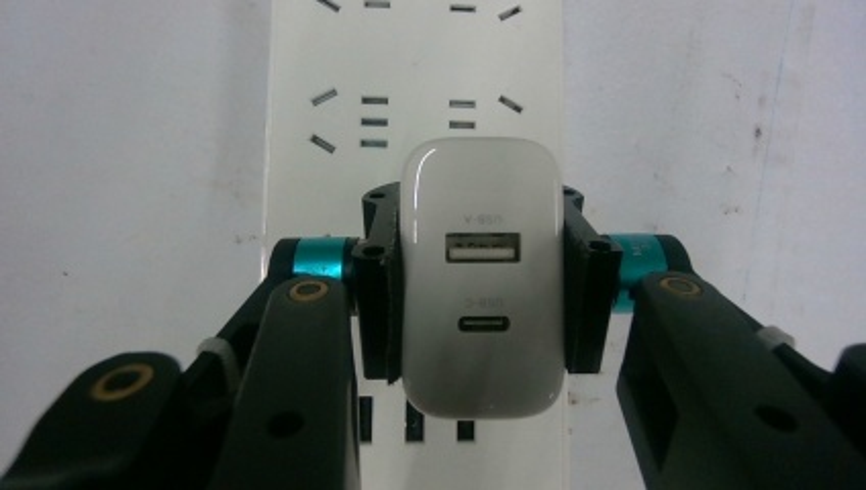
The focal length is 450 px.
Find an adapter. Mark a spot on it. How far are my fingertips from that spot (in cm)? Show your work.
Where the fingertips would meet: at (467, 270), depth ~ 11.2 cm
Adapter: at (483, 182), depth ~ 9.3 cm
Forward = object depth - fingertip depth = 9.3 - 11.2 = -1.9 cm
Right of the fingertips ~ 0.2 cm
Down from the fingertips ~ -1.9 cm
Distance = sqrt(forward**2 + right**2 + down**2) = sqrt((-1.9)**2 + 0.2**2 + (-1.9)**2) = 2.7 cm
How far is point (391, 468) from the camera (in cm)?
11.9
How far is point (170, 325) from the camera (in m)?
0.15
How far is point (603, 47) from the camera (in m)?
0.17
